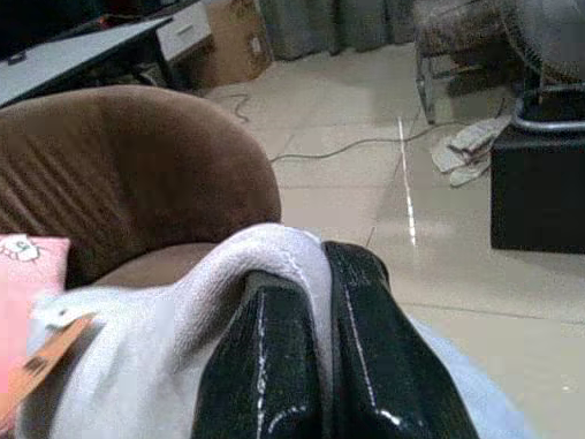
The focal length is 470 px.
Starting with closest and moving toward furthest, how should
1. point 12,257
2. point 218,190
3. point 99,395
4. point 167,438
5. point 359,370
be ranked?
point 359,370, point 167,438, point 99,395, point 12,257, point 218,190

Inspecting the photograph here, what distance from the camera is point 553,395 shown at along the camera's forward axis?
875 mm

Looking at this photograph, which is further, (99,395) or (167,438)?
(99,395)

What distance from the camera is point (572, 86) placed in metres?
1.070

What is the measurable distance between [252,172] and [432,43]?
3.631ft

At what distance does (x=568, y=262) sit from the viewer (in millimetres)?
1110

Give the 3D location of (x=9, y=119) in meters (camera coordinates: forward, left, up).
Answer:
(0.882, 0.547, 0.194)

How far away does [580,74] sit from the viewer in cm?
99.2

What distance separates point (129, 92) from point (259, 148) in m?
0.291

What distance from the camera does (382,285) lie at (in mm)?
80

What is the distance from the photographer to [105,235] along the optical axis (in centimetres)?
91.6

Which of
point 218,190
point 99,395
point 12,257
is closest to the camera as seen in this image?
point 99,395

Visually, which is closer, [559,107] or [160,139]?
[160,139]

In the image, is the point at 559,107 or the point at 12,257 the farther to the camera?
the point at 559,107

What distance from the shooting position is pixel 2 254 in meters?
0.731

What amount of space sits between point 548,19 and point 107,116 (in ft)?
2.944

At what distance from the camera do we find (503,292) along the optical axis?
3.556 feet

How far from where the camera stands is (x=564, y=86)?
1.101 meters

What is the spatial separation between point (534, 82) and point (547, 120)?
228 millimetres

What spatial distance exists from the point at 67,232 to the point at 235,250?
2.947 ft

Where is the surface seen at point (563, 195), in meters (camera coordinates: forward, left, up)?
(1.050, -0.591, 0.052)

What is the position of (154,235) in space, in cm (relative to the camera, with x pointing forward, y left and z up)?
(95.0, 28.2, -3.4)

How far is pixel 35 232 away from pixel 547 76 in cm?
112.3
